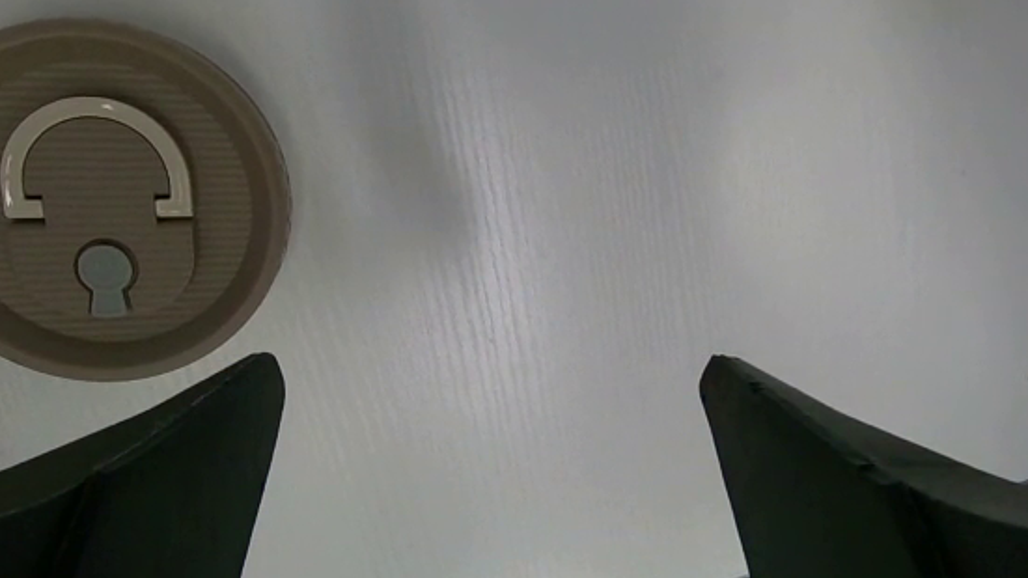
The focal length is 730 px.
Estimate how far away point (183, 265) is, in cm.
23.7
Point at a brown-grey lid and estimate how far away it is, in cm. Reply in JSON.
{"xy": [99, 202], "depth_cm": 22.7}
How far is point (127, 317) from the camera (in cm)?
23.8
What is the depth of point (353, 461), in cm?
28.5
